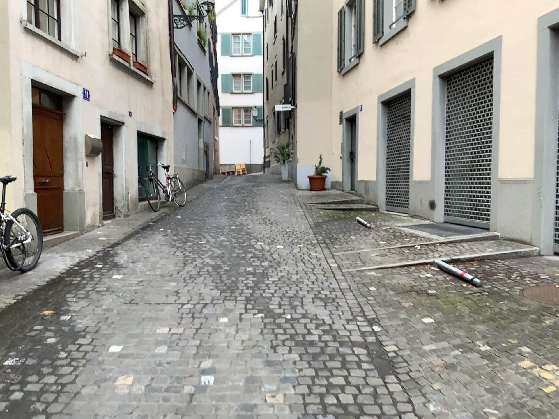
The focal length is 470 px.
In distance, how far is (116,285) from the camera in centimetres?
456

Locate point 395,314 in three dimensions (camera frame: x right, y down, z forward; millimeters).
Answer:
(982, 854, 3812)

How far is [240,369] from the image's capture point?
2.92 meters

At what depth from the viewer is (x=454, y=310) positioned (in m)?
3.79

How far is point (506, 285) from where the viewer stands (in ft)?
13.9

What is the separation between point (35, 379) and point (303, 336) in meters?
1.75

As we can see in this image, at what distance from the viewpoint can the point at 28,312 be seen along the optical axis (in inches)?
149

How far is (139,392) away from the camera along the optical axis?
2.61m

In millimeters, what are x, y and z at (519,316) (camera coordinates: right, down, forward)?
(1855, 809, 3539)

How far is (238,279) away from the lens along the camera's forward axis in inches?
190

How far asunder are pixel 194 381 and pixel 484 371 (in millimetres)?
1736

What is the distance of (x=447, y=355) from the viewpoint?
9.95 feet

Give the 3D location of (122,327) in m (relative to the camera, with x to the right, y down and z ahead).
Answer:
(-1.15, 0.88, 3.51)

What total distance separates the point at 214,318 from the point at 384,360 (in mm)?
1387

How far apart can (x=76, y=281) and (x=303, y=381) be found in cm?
291

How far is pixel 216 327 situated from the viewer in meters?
3.56
